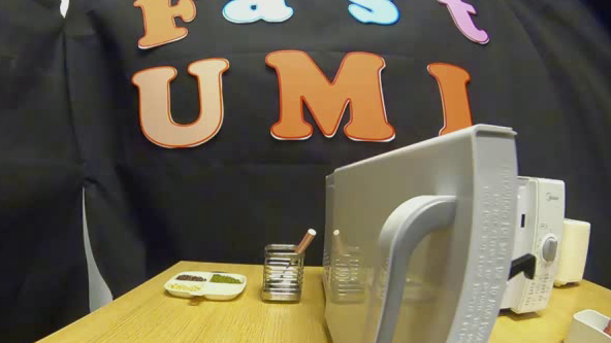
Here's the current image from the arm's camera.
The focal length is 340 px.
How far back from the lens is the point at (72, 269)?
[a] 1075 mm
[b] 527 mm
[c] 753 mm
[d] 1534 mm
[c]
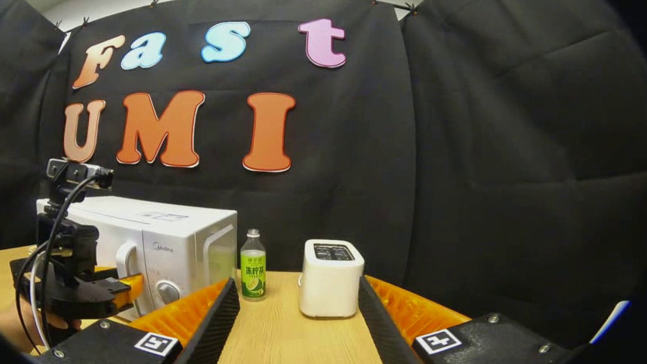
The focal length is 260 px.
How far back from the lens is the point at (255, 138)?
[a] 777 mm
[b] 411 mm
[a]
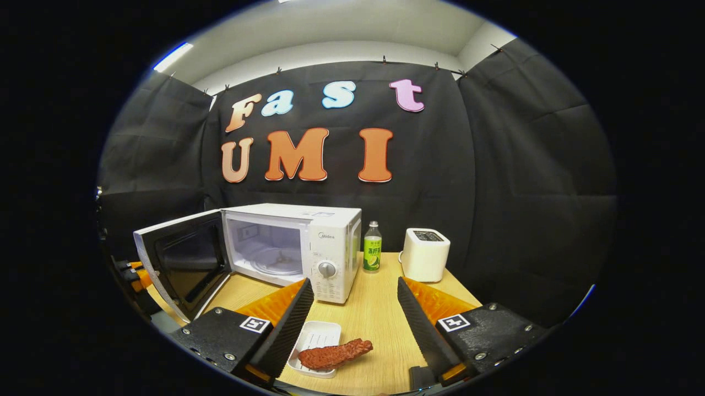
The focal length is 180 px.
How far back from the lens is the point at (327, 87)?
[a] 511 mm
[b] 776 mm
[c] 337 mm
[b]
